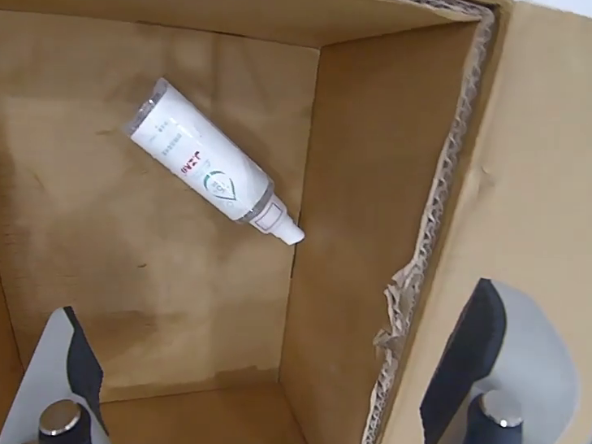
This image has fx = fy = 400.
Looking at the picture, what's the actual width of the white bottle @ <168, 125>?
From the image, the width of the white bottle @ <168, 125> is estimated at 38 millimetres.
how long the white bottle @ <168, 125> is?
The longest visible dimension of the white bottle @ <168, 125> is 136 millimetres.
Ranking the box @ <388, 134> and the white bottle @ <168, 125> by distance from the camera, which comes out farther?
Between the white bottle @ <168, 125> and the box @ <388, 134>, the one that lies farther from the camera is the white bottle.
